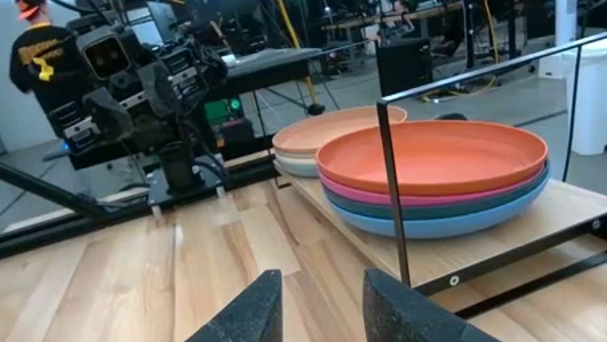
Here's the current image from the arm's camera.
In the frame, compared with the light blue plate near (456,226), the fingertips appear lower.
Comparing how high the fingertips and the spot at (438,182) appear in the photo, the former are lower.
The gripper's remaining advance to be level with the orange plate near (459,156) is 330mm.
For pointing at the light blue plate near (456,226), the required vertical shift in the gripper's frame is down.
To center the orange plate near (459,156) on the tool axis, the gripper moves 159mm right and 47mm down.
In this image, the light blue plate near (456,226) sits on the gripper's right.
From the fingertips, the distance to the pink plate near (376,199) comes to 233mm.
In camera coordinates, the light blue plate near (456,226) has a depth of 326mm.
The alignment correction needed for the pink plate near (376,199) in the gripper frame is 56mm right and 54mm down.
